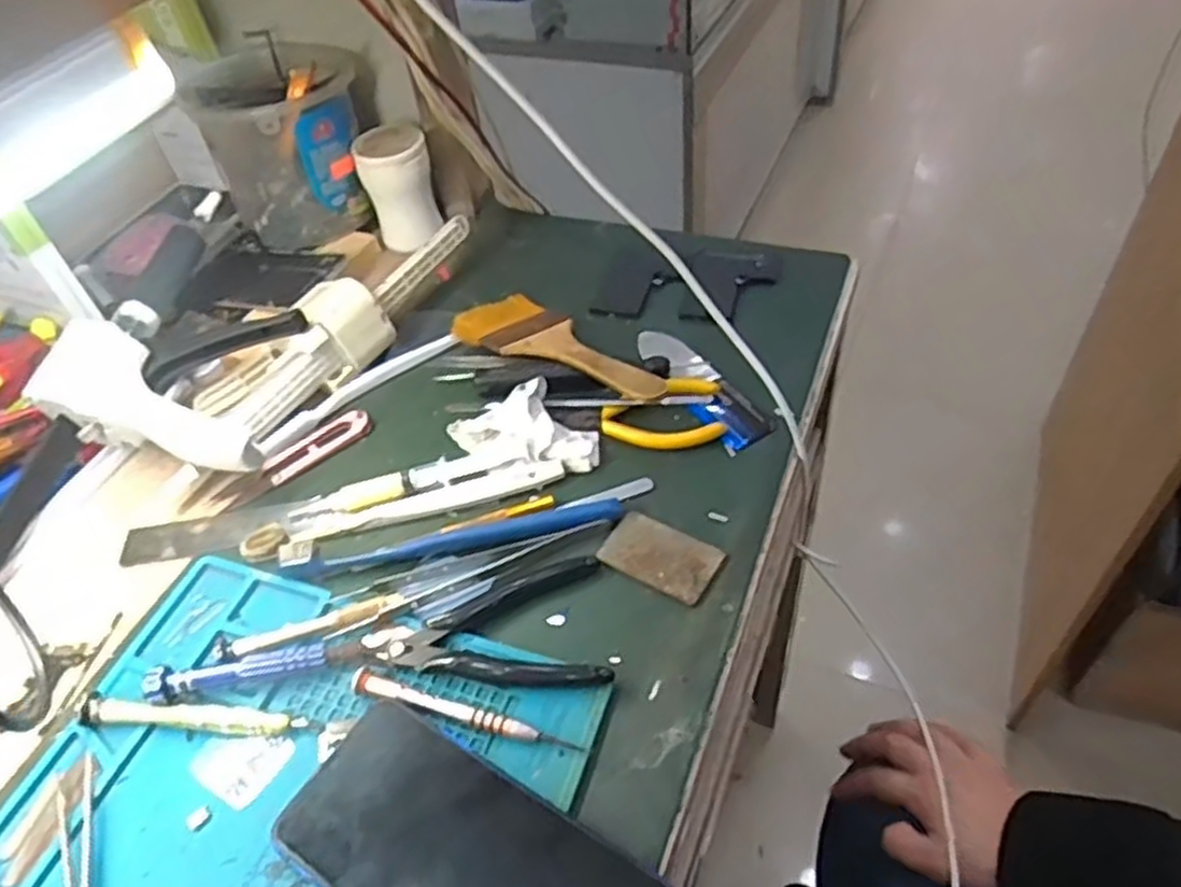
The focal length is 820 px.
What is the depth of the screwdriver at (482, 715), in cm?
38.1
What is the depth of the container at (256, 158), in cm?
63.3
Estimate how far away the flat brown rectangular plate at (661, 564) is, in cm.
43.4
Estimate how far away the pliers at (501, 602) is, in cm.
40.8
